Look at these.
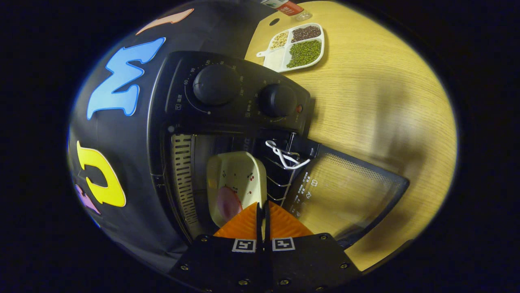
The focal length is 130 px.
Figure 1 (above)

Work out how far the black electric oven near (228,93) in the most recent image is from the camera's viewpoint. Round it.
approximately 3 in
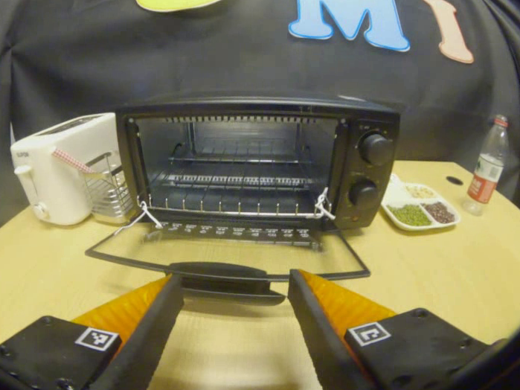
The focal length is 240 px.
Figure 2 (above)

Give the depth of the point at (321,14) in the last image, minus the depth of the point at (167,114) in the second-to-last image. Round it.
13 in
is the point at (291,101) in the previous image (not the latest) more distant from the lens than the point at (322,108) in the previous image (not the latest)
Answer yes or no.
no
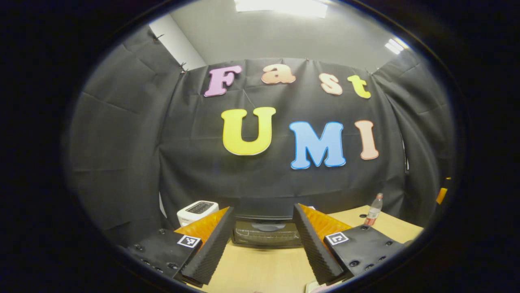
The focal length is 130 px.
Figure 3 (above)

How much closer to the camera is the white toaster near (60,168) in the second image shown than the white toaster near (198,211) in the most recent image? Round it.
8 in
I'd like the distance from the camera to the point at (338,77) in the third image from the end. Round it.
approximately 5 in
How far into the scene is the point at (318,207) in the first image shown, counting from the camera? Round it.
approximately 6 in
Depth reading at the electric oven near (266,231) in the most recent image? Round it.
approximately 15 in
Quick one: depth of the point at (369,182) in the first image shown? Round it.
approximately 4 in
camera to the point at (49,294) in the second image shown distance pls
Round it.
approximately 7 in
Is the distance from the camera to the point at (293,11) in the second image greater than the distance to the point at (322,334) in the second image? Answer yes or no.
yes
